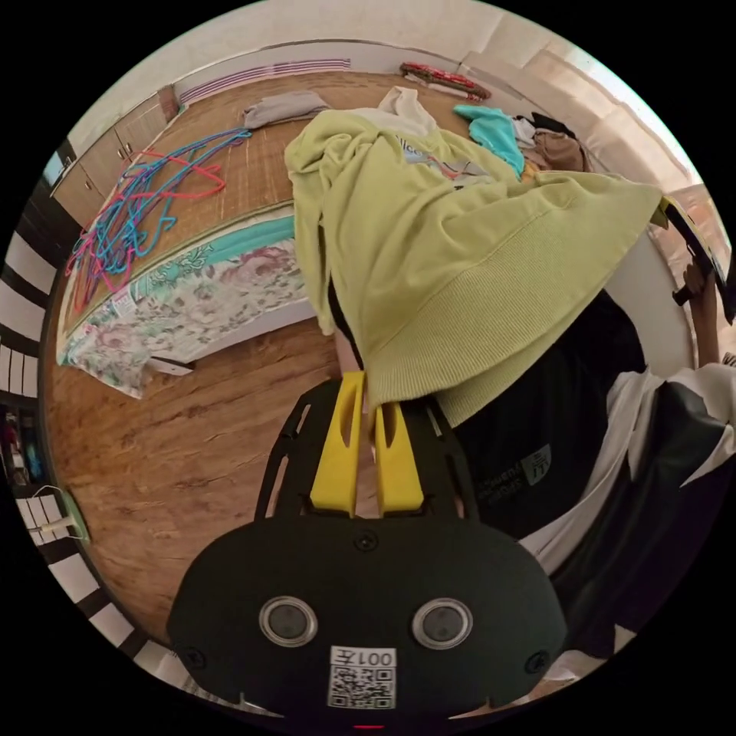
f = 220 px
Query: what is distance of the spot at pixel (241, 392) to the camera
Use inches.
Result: 27.1 inches
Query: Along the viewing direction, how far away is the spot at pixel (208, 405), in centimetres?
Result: 66.1 centimetres
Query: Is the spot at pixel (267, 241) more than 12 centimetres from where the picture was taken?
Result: Yep
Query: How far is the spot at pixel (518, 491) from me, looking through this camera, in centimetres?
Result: 11.2 centimetres
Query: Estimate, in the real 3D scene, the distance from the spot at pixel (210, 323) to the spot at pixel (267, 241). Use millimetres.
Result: 237 millimetres
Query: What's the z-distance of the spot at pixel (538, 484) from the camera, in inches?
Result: 4.2 inches
